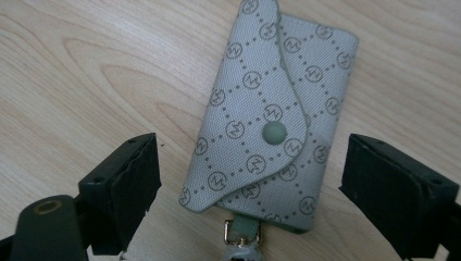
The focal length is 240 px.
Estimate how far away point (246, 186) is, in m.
0.109
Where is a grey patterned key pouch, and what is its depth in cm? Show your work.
Location: (272, 98)
Edge pixels: (246, 213), (295, 16)
Apparent span = sqrt((295 - 246)**2 + (213 - 16)**2) = 203 px
Physical span ~ 9.9 cm
Distance from the camera = focal length * physical span / apparent span = 240 * 9.9 / 203 = 11.7 cm
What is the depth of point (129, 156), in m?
0.074
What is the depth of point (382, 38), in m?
0.134
